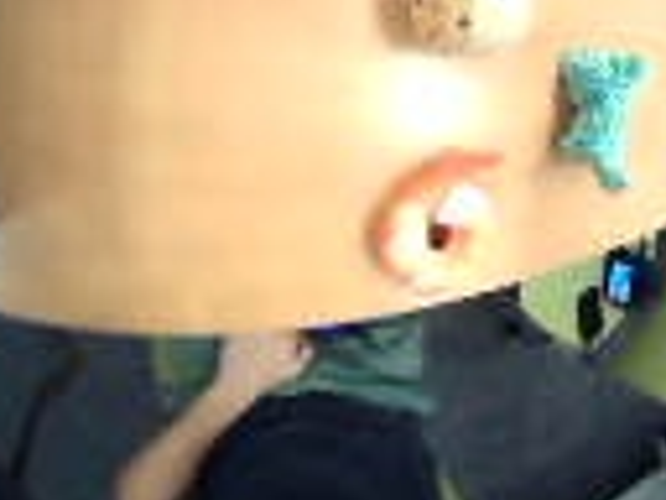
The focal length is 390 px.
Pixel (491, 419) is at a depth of 67.8 inches.
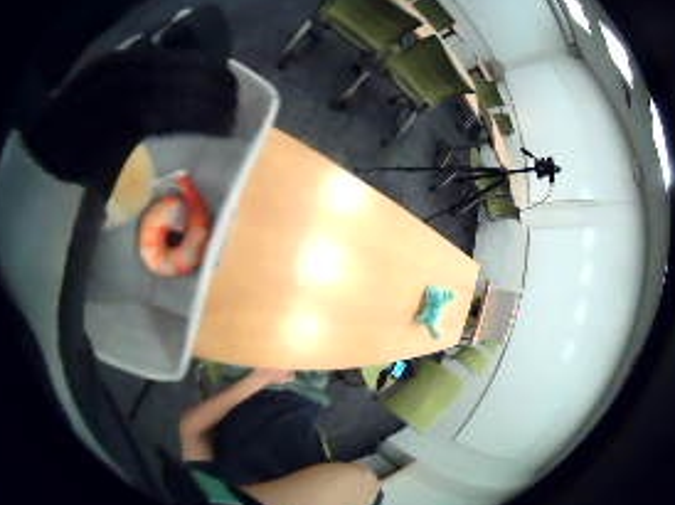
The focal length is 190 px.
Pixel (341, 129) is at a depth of 49.9 inches.
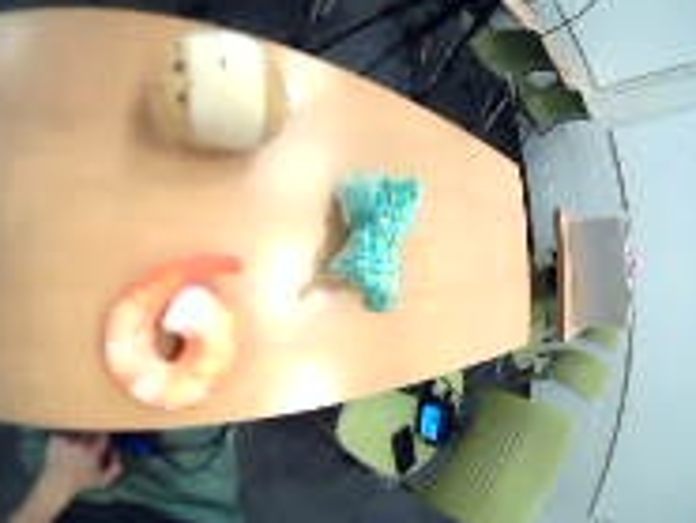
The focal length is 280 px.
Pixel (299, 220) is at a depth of 12.4 inches.
